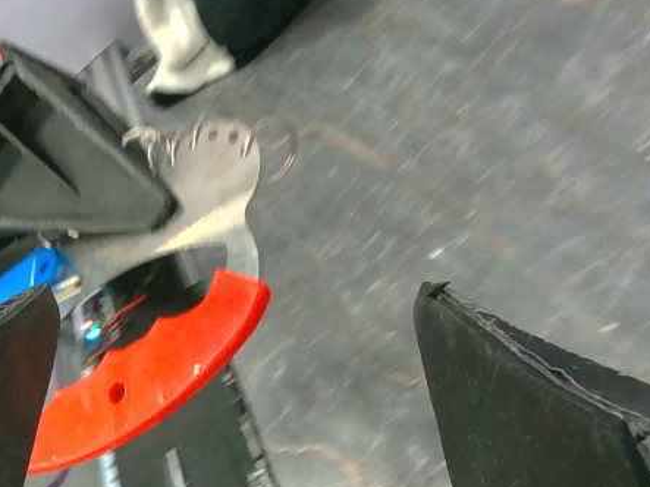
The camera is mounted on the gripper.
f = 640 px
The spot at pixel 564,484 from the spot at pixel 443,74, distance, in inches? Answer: 16.1 inches
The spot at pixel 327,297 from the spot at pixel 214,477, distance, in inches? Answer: 5.6 inches
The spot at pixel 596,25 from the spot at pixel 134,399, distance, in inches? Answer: 14.9 inches
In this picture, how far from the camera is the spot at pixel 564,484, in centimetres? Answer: 8.7 centimetres
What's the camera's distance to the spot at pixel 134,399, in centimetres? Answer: 19.0 centimetres
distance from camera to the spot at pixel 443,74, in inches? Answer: 18.3 inches
